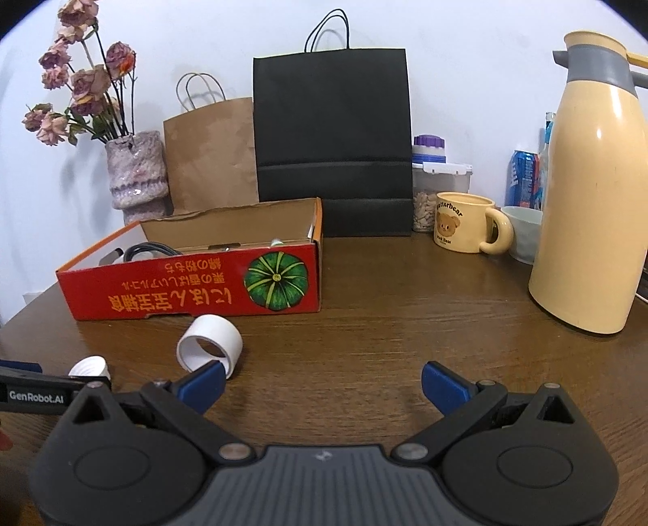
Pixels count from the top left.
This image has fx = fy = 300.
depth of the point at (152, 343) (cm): 25
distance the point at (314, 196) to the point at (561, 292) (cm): 39
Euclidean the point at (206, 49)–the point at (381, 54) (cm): 37
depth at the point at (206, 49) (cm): 44
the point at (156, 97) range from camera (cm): 49
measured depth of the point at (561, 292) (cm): 23
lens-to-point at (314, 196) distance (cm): 48
